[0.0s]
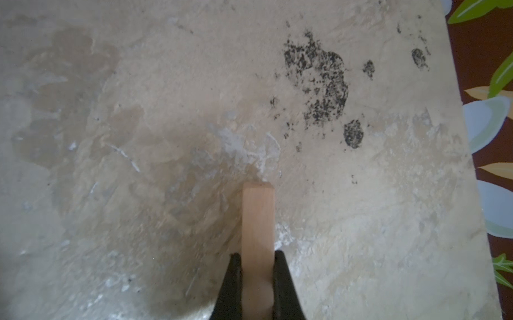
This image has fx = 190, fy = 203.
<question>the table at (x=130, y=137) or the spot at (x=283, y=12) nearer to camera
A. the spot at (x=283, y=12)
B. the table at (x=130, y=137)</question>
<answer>B.</answer>
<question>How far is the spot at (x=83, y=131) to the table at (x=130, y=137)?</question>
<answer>2 centimeters</answer>
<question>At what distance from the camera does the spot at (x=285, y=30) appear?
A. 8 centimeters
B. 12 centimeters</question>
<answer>B.</answer>
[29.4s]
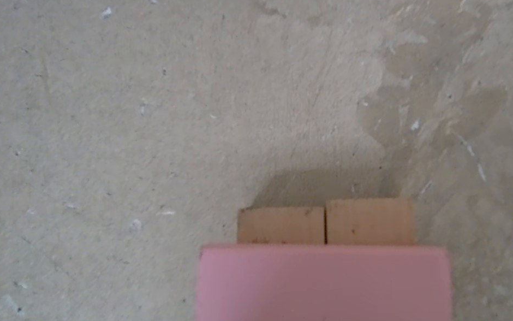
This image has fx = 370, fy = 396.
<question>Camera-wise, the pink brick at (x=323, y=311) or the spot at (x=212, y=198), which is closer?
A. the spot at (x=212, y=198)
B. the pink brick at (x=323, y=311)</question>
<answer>B.</answer>
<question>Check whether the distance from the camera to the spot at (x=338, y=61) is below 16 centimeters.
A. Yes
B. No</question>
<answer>A.</answer>
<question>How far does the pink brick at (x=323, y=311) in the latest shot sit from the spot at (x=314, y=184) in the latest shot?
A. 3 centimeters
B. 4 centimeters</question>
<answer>B.</answer>
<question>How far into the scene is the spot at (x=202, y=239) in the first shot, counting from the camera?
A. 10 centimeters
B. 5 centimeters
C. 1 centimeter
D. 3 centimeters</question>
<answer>A.</answer>
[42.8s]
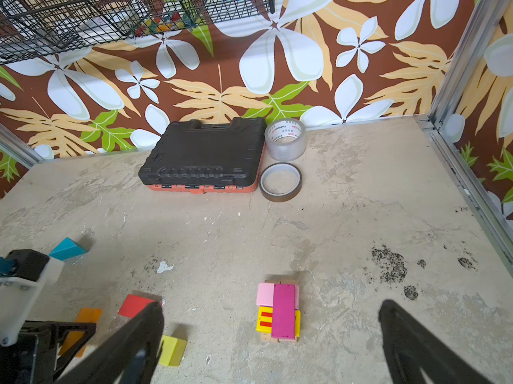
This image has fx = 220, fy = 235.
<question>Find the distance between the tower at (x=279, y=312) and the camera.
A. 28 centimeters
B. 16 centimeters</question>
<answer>A.</answer>
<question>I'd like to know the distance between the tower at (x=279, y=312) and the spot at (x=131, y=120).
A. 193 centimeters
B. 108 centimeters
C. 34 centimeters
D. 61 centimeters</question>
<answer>D.</answer>
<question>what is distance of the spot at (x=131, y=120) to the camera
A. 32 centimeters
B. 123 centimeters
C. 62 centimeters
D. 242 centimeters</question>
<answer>C.</answer>
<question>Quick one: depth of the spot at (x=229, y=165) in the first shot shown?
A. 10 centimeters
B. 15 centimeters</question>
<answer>A.</answer>
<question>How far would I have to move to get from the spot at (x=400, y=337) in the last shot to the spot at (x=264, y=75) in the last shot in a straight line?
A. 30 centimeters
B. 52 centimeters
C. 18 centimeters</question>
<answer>B.</answer>
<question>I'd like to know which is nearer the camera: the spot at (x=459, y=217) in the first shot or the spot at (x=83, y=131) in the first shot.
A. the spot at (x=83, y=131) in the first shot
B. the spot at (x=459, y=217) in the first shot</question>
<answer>A.</answer>
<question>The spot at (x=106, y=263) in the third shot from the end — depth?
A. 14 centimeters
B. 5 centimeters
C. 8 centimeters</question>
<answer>C.</answer>
